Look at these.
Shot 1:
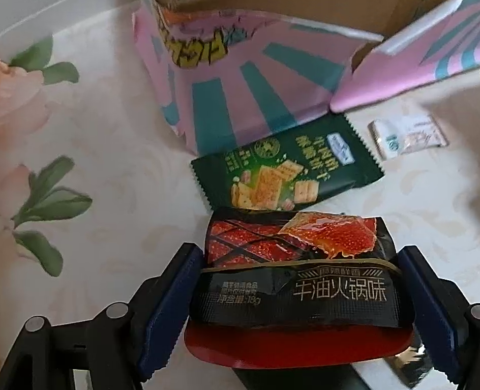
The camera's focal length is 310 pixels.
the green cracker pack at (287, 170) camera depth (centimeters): 17.9
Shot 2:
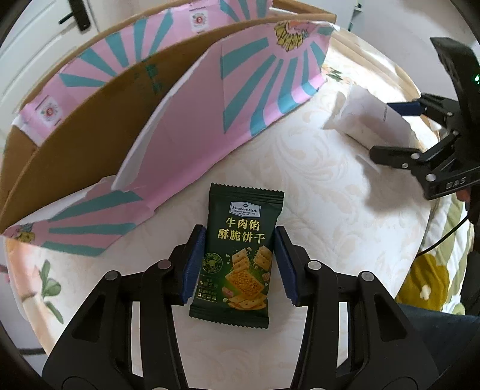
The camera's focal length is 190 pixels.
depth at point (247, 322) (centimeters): 9.2
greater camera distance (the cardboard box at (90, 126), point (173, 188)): point (173, 188)
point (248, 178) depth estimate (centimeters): 15.4
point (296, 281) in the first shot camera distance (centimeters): 10.1
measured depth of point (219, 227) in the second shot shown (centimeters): 11.5
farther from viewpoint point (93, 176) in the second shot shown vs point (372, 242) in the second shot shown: point (372, 242) in the second shot shown
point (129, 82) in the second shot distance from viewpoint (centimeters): 5.9
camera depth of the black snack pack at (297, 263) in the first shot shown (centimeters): 10.5
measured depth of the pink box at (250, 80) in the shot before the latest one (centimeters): 14.1
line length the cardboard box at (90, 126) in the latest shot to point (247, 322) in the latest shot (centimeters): 13.5
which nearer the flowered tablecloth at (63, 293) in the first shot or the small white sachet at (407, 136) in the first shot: flowered tablecloth
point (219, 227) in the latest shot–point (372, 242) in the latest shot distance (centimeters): 13.5
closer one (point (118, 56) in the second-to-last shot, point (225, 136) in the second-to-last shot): point (225, 136) in the second-to-last shot
